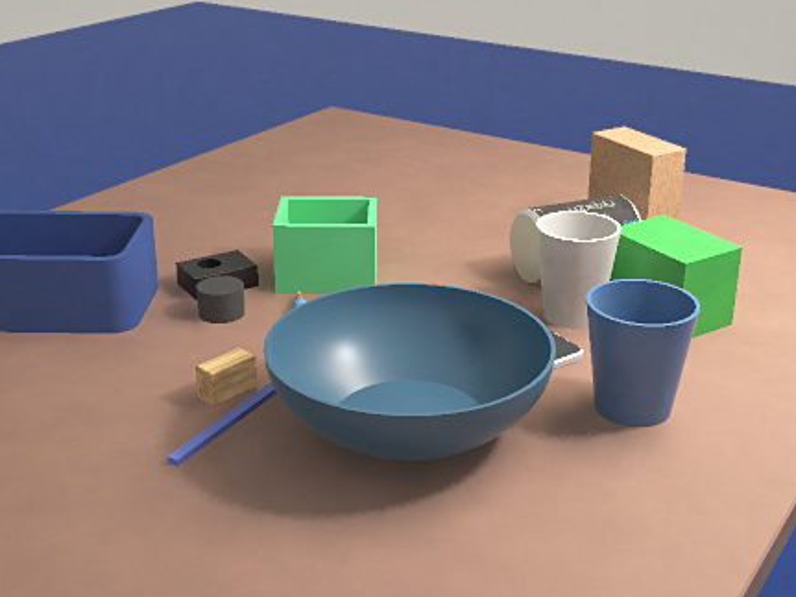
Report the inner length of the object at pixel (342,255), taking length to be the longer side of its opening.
0.079 meters

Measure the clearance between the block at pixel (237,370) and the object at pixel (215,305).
0.104 meters

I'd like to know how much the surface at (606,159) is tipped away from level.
90°

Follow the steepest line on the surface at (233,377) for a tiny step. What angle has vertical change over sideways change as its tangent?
89°

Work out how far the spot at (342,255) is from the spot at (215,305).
0.128 meters

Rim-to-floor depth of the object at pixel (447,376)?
0.063 meters

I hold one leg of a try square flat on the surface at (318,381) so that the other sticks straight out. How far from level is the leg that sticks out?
49°

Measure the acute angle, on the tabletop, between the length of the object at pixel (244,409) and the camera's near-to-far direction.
30°

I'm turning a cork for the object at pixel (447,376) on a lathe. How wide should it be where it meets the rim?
0.204 meters

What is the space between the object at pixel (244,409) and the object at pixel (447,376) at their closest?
0.034 meters

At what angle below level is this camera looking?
25°

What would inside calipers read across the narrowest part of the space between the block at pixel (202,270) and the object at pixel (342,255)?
0.018 meters

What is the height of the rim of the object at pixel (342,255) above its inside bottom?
0.061 meters

